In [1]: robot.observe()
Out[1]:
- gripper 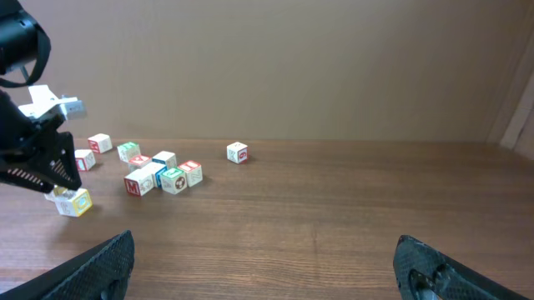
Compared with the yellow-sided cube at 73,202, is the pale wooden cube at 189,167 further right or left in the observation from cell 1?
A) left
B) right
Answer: B) right
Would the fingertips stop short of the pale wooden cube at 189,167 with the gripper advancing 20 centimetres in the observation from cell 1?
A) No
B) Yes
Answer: B) Yes
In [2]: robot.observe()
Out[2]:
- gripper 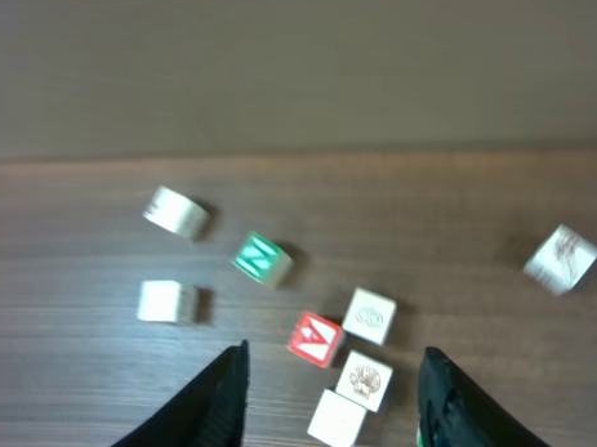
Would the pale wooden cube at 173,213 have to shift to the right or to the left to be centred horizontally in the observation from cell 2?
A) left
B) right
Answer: B) right
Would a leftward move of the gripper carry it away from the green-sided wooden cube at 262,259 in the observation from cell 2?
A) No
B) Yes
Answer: A) No
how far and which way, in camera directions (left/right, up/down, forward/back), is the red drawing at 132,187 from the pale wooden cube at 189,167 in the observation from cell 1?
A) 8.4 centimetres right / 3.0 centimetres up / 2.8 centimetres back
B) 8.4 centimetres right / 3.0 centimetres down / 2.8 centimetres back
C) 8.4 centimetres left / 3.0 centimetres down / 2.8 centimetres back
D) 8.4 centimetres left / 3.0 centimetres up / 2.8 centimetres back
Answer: C) 8.4 centimetres left / 3.0 centimetres down / 2.8 centimetres back
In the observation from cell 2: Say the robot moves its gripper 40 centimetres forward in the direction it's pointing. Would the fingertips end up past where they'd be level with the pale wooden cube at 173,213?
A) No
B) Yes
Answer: B) Yes
